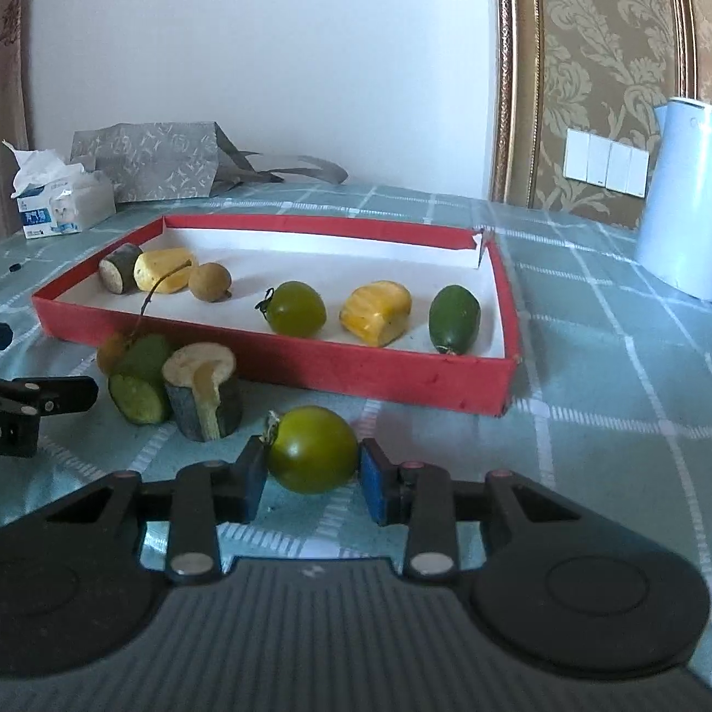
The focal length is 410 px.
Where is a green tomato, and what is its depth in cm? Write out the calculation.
Position in the image: (313, 446)
Opposite edges: (308, 405), (316, 493)
Size in the image = sqrt((316 - 308)**2 + (493 - 405)**2) = 88 px
True size ~ 3.0 cm
Distance = focal length * true size / size in the image = 410 * 3.0 / 88 = 14.0 cm
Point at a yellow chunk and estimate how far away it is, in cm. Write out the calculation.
Position in the image: (374, 313)
Opposite edges: (352, 292), (406, 330)
Size in the image = sqrt((406 - 352)**2 + (330 - 292)**2) = 66 px
True size ~ 4.0 cm
Distance = focal length * true size / size in the image = 410 * 4.0 / 66 = 24.8 cm
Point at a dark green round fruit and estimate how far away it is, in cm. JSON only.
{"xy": [453, 317], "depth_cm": 21.8}
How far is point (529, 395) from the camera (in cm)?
20.3
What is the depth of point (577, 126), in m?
0.52
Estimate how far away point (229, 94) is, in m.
0.75
